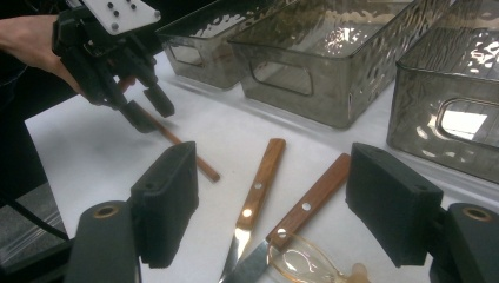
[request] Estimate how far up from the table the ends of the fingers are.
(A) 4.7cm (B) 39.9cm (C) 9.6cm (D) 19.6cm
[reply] (C) 9.6cm
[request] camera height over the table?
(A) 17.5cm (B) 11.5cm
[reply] (A) 17.5cm
